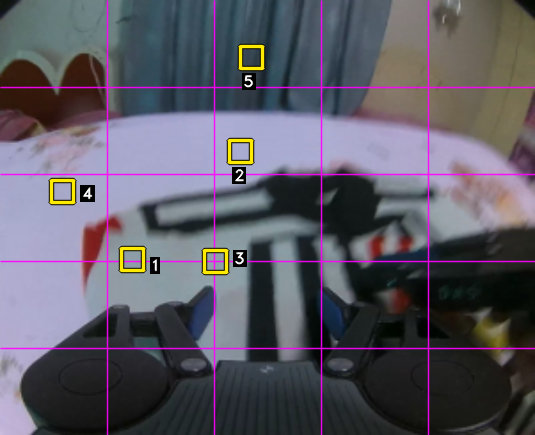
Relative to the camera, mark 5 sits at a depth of 112.6 centimetres.
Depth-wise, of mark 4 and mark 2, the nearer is mark 4.
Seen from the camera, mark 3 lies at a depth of 18.3 centimetres.
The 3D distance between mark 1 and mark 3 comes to 6.4 centimetres.
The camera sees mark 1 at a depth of 16.7 centimetres.
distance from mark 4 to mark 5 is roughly 129.0 centimetres
